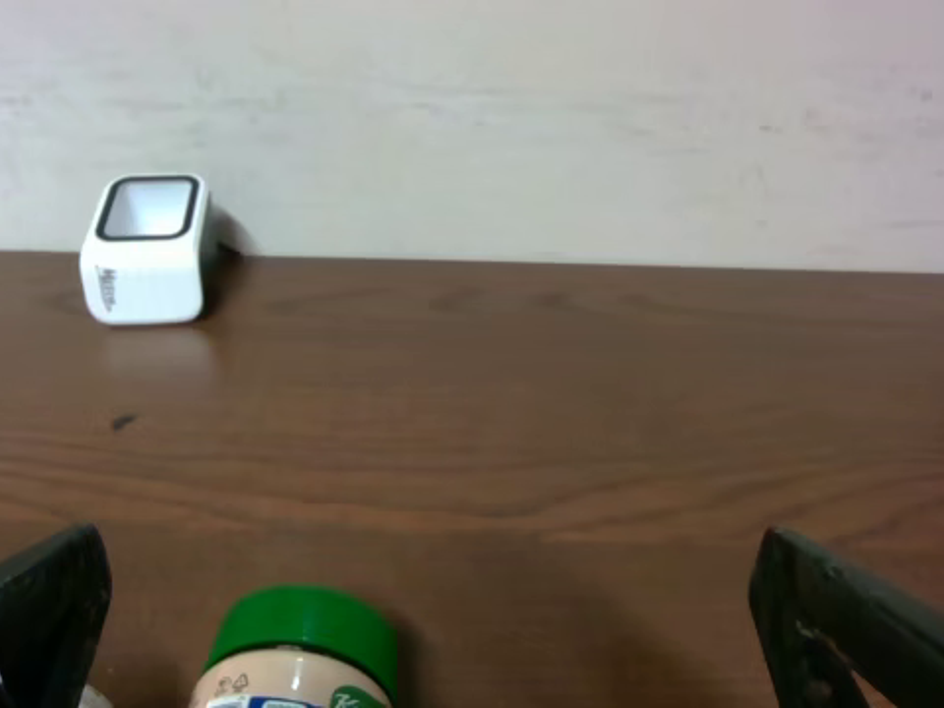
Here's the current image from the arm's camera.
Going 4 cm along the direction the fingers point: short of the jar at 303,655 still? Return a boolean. True
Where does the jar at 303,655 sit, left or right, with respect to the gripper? left
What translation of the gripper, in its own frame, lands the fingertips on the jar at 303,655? Left 3.6 cm, then down 9.3 cm, then forward 6.5 cm
